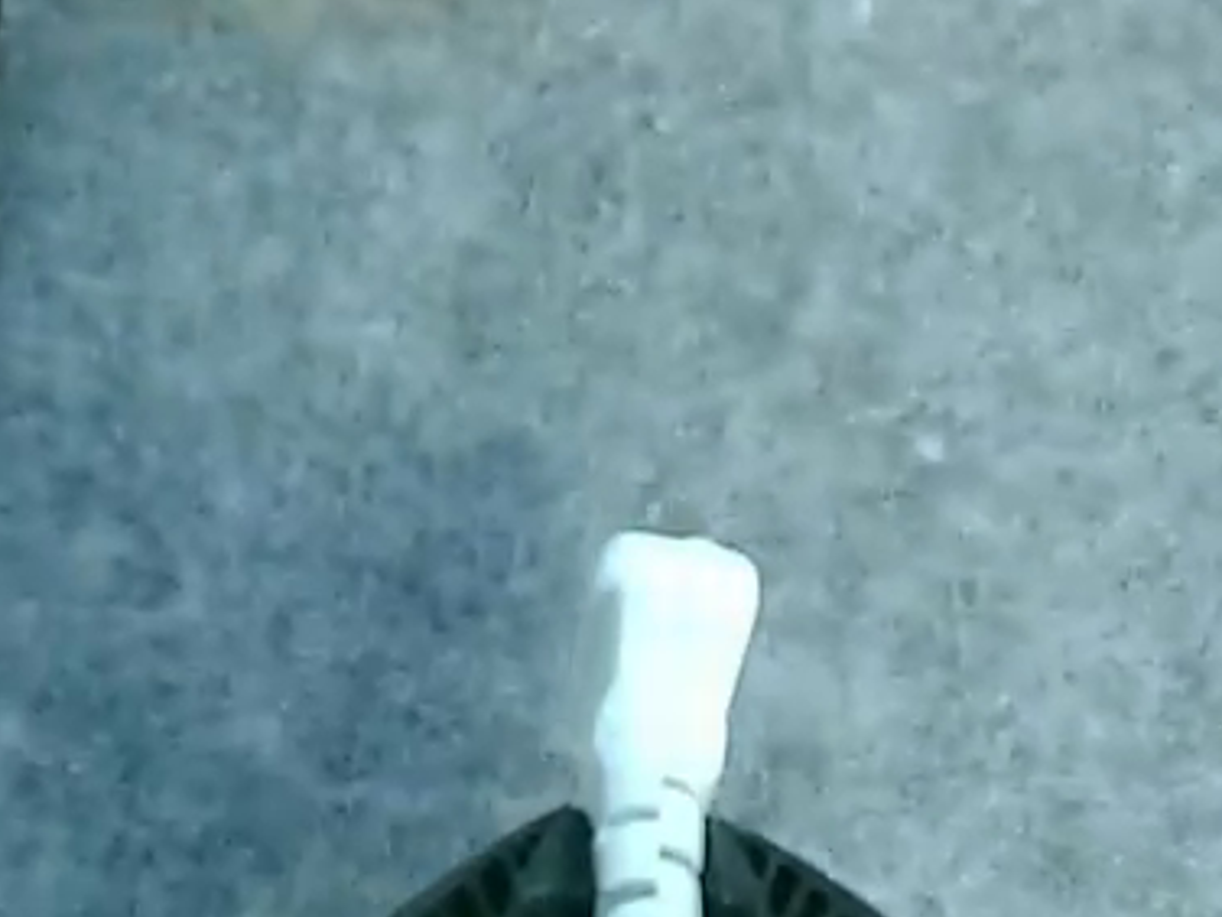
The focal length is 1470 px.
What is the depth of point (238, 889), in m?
0.177
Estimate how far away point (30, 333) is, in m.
0.189
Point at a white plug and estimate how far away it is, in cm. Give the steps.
Location: (677, 599)
Endpoints: (585, 756), (716, 778)
Apparent span = √((716 − 585)² + (778 − 756)²) = 133 px
True span ≈ 1.2 cm
Distance from the camera = focal length × true span / apparent span = 1470 × 1.2 / 133 = 13.3 cm
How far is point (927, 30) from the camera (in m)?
0.204
